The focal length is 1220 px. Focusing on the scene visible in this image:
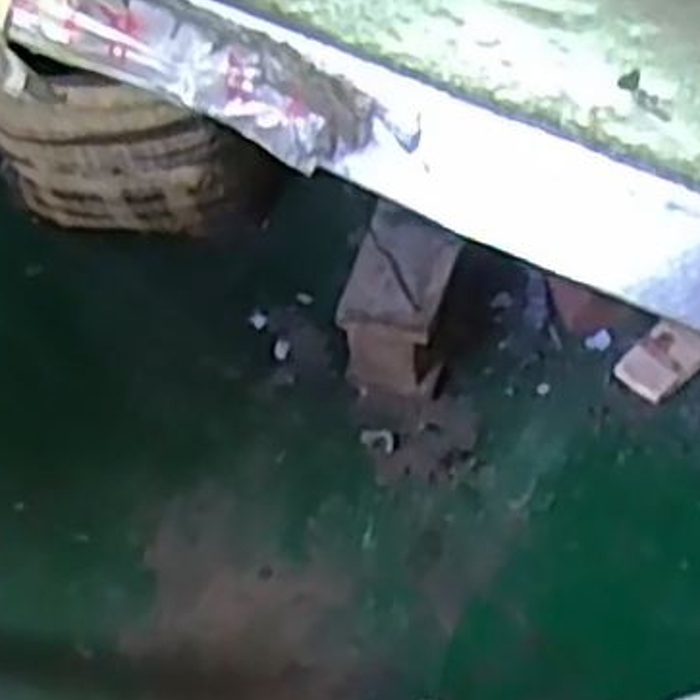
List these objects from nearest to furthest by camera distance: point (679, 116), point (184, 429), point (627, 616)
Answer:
point (679, 116)
point (627, 616)
point (184, 429)

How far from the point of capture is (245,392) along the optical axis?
126.7 centimetres

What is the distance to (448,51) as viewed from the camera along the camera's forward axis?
521 mm

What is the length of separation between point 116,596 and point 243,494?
0.160 metres

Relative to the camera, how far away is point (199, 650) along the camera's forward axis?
1092 mm

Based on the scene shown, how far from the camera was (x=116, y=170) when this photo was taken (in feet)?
4.198

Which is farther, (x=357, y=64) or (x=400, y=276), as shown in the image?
(x=400, y=276)

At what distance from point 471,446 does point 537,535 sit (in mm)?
113

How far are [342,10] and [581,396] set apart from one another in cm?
74.8

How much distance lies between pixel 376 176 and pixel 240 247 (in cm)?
83.6

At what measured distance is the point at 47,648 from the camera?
1099 millimetres

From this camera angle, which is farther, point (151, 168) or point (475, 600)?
point (151, 168)

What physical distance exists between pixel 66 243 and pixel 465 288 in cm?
46.0

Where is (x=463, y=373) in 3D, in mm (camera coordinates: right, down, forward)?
(116, 24, 1244)

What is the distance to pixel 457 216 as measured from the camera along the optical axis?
1.644 feet

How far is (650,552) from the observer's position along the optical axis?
112.8 cm

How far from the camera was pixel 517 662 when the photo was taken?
42.44 inches

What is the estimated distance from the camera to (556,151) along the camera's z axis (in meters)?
0.488

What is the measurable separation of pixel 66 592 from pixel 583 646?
474mm

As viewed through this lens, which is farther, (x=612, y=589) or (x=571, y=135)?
(x=612, y=589)

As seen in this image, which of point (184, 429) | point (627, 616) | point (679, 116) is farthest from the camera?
point (184, 429)

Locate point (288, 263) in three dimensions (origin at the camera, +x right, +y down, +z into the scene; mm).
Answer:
(-67, -94, 1322)

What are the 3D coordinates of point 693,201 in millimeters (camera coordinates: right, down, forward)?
(130, -56, 462)
